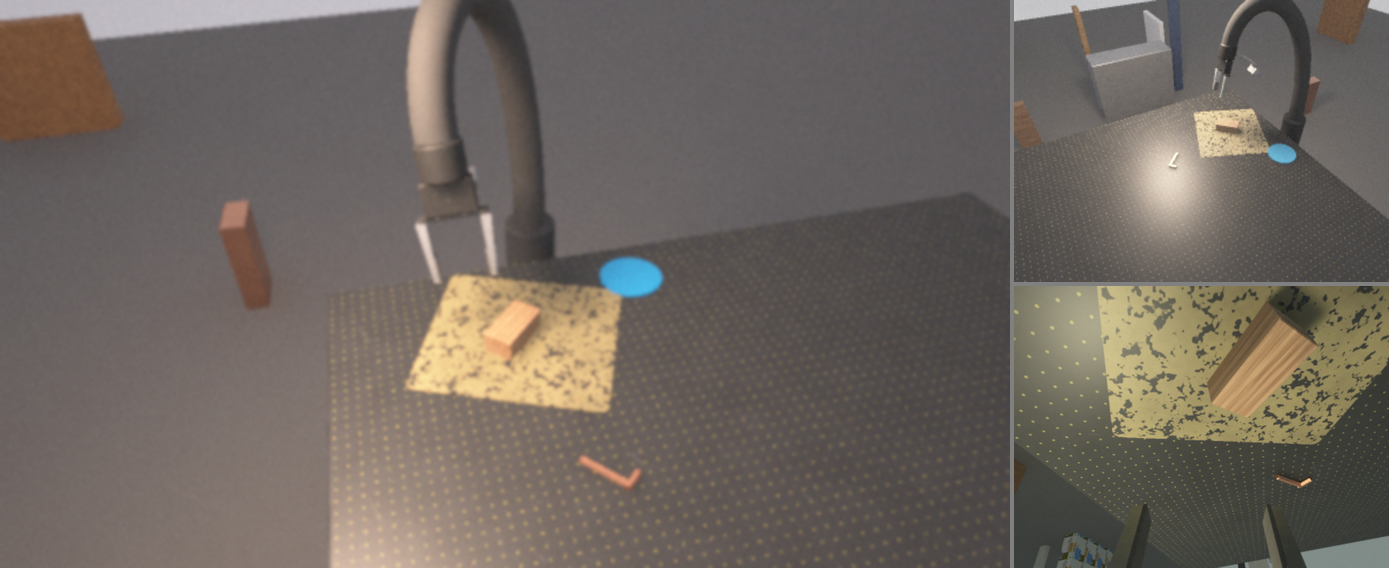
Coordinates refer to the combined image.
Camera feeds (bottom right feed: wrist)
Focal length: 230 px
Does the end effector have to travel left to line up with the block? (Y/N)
N
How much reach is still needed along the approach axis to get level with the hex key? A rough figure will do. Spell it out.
twenty centimetres
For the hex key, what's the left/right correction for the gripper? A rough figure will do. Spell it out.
fifteen centimetres to the right
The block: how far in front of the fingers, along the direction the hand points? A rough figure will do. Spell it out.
nine centimetres
